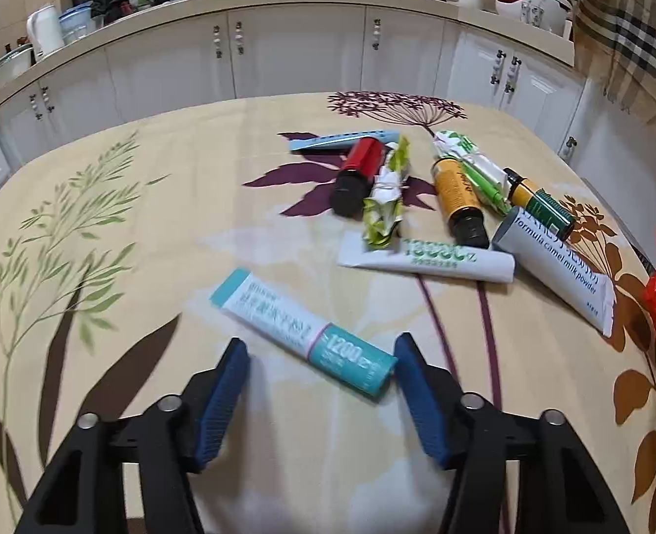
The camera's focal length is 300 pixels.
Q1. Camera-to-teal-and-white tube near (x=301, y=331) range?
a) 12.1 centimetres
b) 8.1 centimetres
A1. a

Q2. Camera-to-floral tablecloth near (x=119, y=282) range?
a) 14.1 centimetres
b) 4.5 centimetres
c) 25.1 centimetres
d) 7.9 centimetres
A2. a

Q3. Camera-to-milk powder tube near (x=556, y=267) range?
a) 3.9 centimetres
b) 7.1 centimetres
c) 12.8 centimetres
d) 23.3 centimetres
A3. c

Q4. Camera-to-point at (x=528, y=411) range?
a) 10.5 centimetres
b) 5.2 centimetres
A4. a

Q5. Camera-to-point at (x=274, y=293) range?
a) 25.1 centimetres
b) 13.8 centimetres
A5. b

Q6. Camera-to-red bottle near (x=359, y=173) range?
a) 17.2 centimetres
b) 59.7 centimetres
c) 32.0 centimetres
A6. a

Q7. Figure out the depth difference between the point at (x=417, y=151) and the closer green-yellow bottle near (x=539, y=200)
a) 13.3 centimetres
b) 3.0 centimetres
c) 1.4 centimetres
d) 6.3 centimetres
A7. d

